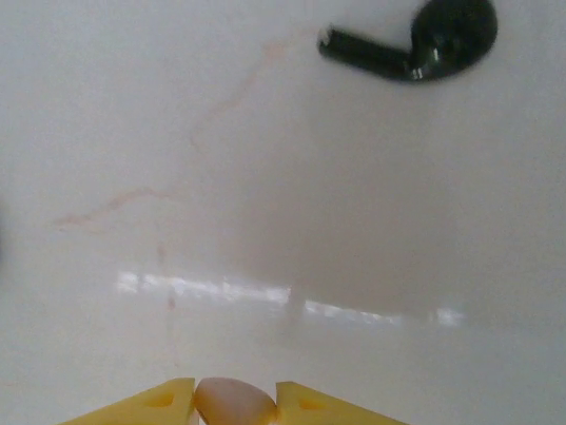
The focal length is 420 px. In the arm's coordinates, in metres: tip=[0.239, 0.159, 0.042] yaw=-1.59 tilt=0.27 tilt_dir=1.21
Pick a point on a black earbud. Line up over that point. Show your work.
Black earbud: pixel (452, 31)
Spot straight below the gripper: (237, 401)
Error right in the image ~ 0.036 m
Error up in the image ~ 0.076 m
Image right, in the arm's axes = (cos(yaw), sin(yaw)) = (cos(-1.59), sin(-1.59)) = (-0.019, -1.000)
Image up, in the arm's axes = (-sin(yaw), cos(yaw)) = (1.000, -0.019)
Move = error right * image right + error up * image up = 0.036 * (-0.019, -1.000) + 0.076 * (1.000, -0.019) = (0.075, -0.037) m
New position = tip + move = (0.239, 0.159) + (0.075, -0.037) = (0.314, 0.122) m
Distance to move = sqrt(0.075**2 + (-0.037)**2) = 0.084 m
Already lined up (within 0.02 m)? 0.084 >= 0.02, so no
